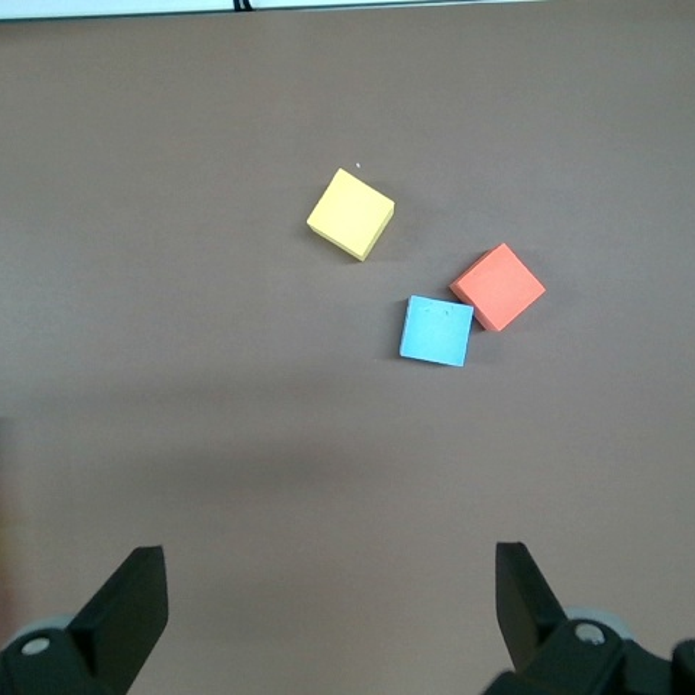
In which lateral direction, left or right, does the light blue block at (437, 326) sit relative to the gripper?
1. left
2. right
2
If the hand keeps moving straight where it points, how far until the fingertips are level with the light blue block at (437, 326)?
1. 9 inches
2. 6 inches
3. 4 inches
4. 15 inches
4
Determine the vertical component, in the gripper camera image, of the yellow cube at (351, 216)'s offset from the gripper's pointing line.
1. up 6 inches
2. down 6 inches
1
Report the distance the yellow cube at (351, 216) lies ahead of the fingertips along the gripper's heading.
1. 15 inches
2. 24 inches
1
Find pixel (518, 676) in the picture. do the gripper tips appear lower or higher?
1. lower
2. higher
2
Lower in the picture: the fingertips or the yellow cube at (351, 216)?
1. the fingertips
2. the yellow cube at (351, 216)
1
